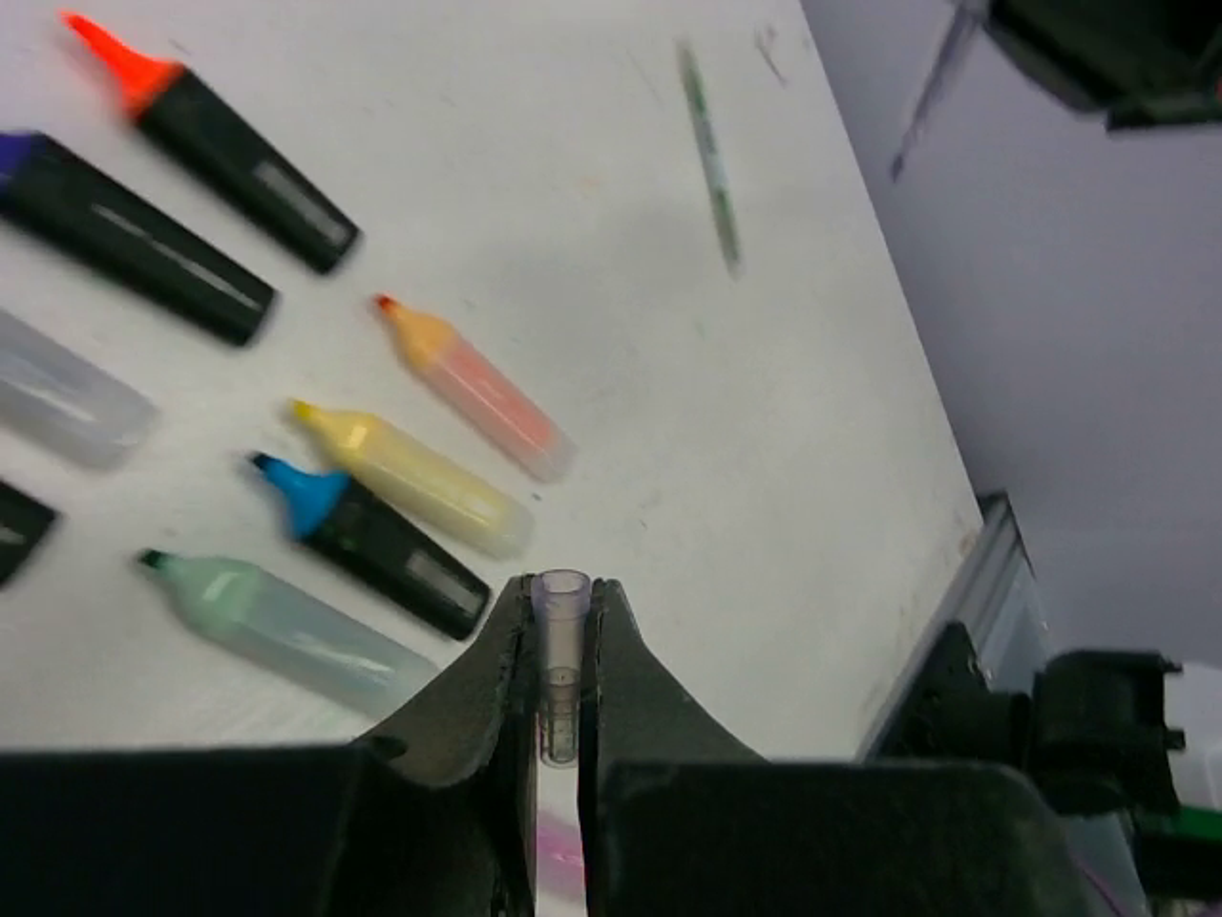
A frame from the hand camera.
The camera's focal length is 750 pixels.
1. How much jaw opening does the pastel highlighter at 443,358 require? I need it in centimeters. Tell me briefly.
A gripper closing on the pastel highlighter at 443,358 needs an opening of about 2.1 centimeters.
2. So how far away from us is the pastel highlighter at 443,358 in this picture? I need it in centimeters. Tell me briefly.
Seen from the camera, the pastel highlighter at 443,358 lies at a depth of 28.5 centimeters.
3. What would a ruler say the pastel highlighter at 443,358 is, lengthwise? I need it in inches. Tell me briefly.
The longest visible dimension of the pastel highlighter at 443,358 is 4.1 inches.
